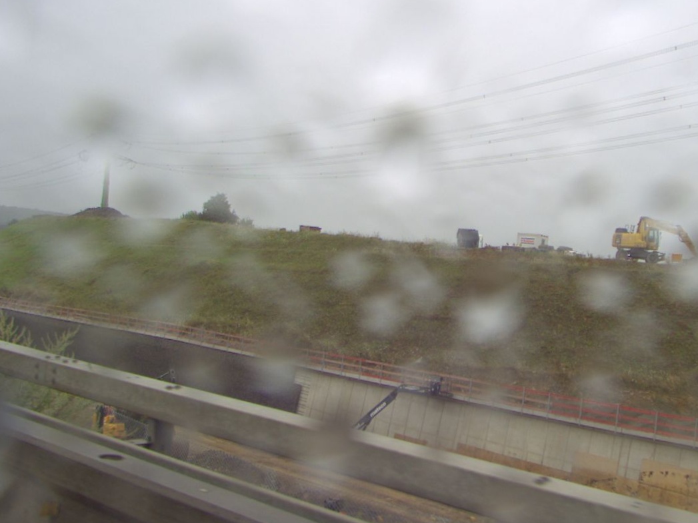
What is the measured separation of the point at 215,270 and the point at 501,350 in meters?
42.0

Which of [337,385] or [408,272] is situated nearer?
[337,385]

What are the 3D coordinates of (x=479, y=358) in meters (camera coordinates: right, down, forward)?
(9.31, 6.61, 46.11)

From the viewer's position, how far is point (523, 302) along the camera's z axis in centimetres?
5047

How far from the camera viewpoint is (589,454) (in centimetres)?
3501

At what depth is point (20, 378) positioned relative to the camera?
163 inches

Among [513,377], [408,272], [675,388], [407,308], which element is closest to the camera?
[675,388]

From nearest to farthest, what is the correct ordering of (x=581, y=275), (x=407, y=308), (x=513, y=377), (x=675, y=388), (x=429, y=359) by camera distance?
(x=675, y=388)
(x=513, y=377)
(x=429, y=359)
(x=581, y=275)
(x=407, y=308)

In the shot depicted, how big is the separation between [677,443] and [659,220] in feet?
92.1

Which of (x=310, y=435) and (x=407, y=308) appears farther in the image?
(x=407, y=308)

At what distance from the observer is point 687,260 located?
52846 mm

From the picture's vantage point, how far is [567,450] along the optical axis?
3583 cm

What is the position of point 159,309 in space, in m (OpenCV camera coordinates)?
(-20.05, 5.03, 72.79)

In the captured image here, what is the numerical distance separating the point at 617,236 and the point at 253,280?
37308 mm

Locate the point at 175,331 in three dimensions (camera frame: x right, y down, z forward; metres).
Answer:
(-16.91, 6.72, 66.63)

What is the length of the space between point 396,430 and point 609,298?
18718 millimetres

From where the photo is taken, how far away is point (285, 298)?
64957mm

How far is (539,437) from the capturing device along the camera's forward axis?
37.1m

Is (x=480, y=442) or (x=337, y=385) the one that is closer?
(x=480, y=442)

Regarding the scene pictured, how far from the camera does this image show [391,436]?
43.7 meters

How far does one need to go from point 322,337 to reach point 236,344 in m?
9.45

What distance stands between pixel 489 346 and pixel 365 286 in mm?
17272

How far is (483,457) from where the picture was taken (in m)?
39.0
